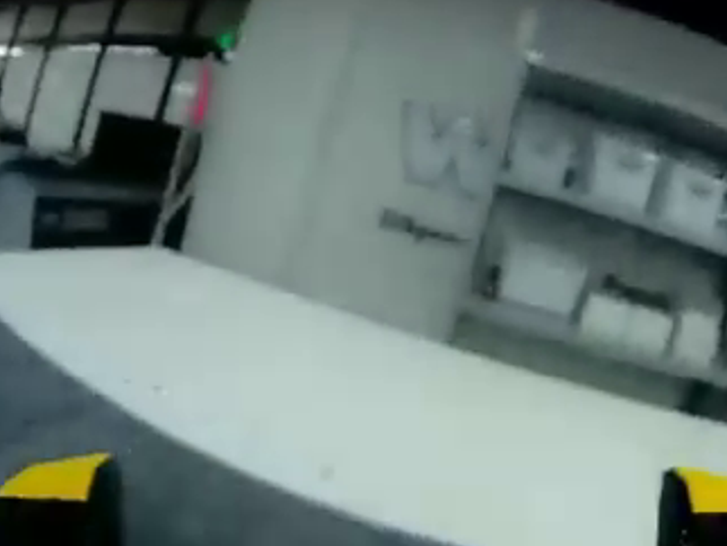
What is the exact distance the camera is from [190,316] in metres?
0.716

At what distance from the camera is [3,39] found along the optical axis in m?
4.256

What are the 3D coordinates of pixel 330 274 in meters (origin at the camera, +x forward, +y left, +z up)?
(2.792, 0.189, -0.008)

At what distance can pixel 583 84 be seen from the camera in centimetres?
188.0

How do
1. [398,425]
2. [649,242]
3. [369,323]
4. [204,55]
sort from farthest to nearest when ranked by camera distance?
[204,55], [649,242], [369,323], [398,425]

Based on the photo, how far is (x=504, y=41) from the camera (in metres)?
2.471

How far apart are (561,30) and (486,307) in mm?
1730

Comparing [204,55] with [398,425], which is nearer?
[398,425]

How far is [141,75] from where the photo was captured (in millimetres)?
3727

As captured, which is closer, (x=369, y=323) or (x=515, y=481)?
(x=515, y=481)

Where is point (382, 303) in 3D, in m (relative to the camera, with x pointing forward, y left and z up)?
(2.728, -0.110, -0.174)

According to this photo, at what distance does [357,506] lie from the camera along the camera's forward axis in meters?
0.364

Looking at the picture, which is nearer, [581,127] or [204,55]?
[581,127]

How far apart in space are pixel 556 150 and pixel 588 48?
0.940 meters

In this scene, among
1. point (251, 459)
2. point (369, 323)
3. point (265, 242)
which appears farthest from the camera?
point (265, 242)

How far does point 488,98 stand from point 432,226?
31.75 inches

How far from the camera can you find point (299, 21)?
8.478ft

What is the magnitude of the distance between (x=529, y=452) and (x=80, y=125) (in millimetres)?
4807

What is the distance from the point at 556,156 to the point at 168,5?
12.023ft

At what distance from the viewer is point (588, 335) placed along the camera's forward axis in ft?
6.620

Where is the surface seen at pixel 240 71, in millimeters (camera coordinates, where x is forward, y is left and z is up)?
(2689, 762, 1231)

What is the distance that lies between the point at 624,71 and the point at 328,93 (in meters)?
1.737

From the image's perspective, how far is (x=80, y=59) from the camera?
3923 millimetres
